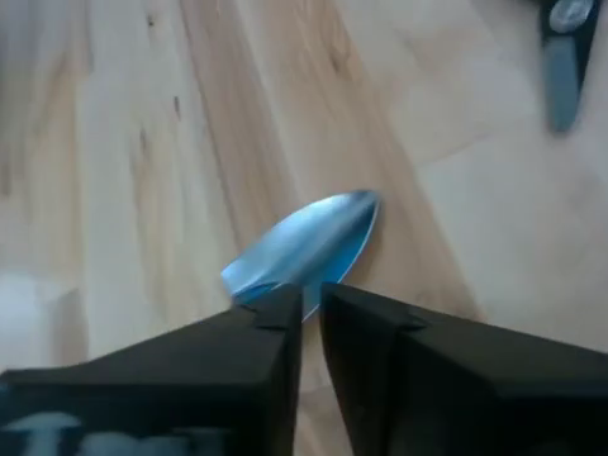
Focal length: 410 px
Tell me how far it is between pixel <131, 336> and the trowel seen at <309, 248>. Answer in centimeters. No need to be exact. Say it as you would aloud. ten centimetres
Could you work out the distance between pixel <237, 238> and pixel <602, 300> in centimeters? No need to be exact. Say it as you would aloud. twelve centimetres
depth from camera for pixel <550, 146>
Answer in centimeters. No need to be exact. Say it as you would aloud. thirteen centimetres
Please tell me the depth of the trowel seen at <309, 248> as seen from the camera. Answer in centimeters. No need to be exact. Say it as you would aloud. fifteen centimetres
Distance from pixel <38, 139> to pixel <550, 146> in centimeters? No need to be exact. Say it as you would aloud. thirty centimetres
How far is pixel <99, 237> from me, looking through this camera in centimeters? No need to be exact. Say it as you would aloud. twenty-one centimetres
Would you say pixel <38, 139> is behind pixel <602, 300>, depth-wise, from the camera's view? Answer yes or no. yes
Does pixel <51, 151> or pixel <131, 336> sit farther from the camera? pixel <51, 151>
